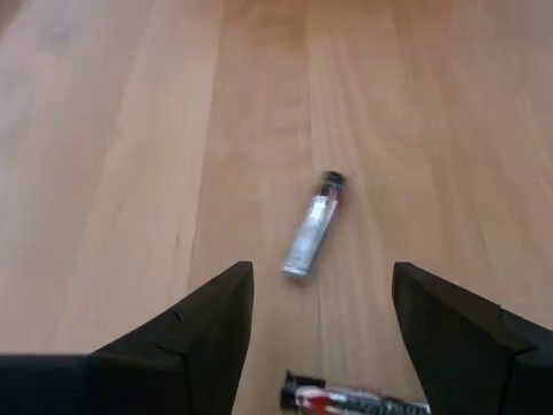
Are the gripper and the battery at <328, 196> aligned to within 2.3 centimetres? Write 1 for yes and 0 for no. 1
